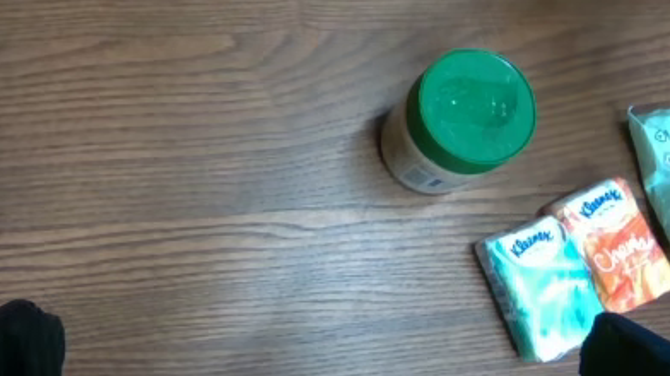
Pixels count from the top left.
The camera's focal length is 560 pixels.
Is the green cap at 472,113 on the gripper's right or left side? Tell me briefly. Right.
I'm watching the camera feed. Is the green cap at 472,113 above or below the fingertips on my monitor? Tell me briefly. In the photo, the green cap at 472,113 is above the fingertips.
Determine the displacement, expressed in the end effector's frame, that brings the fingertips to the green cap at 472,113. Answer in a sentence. Shift 8.0 cm right, 4.4 cm down and 19.6 cm forward.
